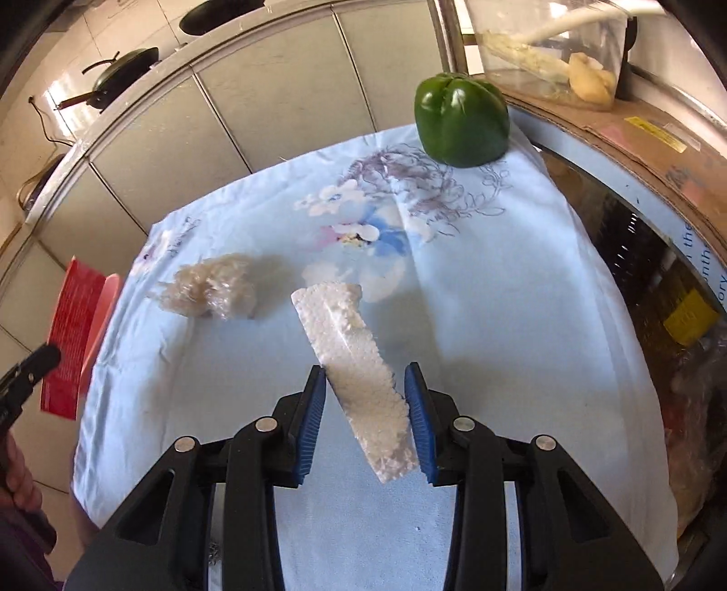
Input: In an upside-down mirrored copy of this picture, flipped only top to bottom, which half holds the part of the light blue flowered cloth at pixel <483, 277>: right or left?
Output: right
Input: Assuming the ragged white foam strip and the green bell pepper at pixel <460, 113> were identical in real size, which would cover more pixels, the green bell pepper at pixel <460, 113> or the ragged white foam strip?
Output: the ragged white foam strip
